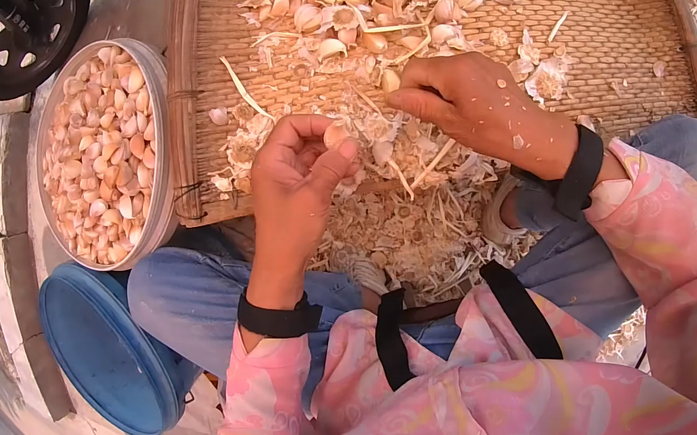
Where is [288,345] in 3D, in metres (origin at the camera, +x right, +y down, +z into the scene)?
(-0.050, 0.102, 0.259)

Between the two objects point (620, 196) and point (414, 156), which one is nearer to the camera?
point (620, 196)

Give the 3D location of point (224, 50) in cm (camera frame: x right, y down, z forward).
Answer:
(-14.0, -18.2, 32.4)

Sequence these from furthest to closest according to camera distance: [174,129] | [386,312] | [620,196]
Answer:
1. [386,312]
2. [174,129]
3. [620,196]

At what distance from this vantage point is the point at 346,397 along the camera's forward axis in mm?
333

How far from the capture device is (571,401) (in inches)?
6.77

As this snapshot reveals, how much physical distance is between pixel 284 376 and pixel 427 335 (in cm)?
15.7

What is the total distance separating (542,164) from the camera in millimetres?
202

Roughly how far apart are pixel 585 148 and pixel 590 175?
0.019 metres

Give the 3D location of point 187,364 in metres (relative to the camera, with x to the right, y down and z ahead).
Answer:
(-0.263, 0.231, 0.463)

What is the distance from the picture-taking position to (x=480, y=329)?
0.291 meters

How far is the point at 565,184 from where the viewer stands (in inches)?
7.59

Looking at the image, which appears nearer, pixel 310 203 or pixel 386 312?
pixel 310 203

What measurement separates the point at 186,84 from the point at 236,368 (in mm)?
272

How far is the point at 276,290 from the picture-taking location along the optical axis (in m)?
0.241

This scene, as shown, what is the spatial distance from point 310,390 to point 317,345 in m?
0.066

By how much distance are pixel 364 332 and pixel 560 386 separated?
23.2cm

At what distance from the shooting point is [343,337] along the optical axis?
37.1 cm

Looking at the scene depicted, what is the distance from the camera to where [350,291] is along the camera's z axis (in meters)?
0.529

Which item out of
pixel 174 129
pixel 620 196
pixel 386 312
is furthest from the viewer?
pixel 386 312

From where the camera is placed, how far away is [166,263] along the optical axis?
1.247 feet

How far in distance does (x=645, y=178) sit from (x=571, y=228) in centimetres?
12.9
